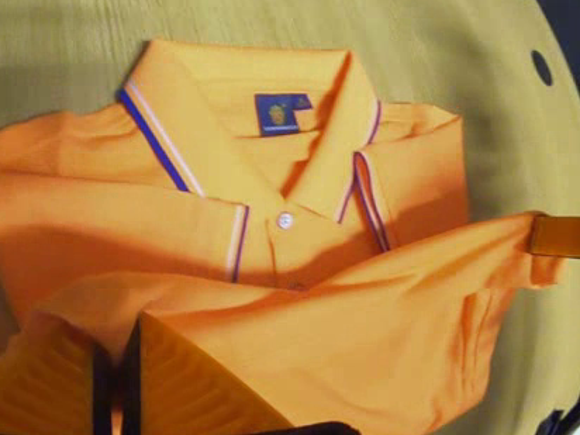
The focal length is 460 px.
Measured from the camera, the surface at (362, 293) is 23 centimeters away.
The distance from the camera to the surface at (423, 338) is 29 centimeters.
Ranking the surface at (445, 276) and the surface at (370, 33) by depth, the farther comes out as the surface at (370, 33).
